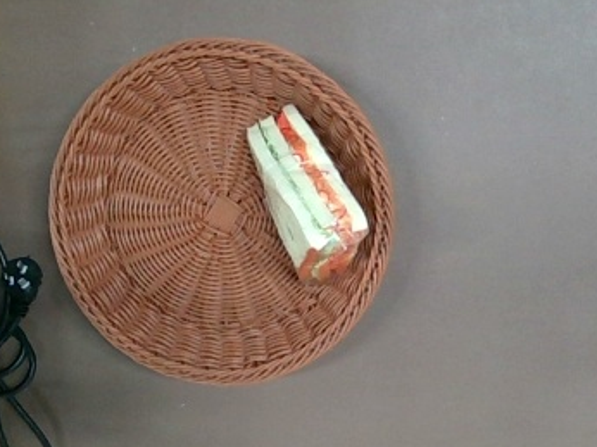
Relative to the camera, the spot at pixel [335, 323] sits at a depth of 22.6 inches.
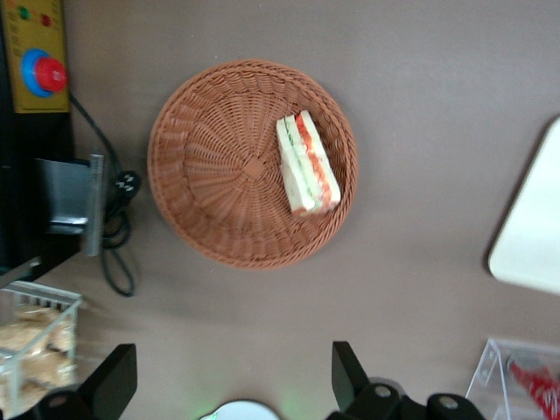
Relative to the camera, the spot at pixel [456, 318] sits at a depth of 22.7 inches.
